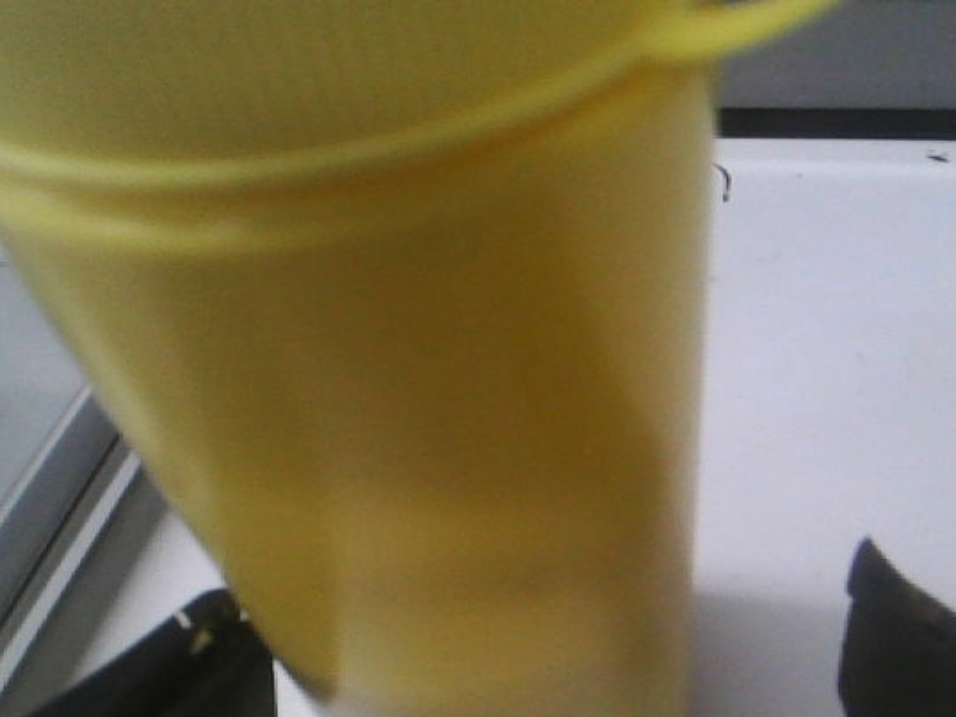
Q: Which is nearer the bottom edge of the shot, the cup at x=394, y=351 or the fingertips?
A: The fingertips are nearer the bottom of the shot than the cup at x=394, y=351.
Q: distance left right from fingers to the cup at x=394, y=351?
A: I'd say 1.3 cm left.
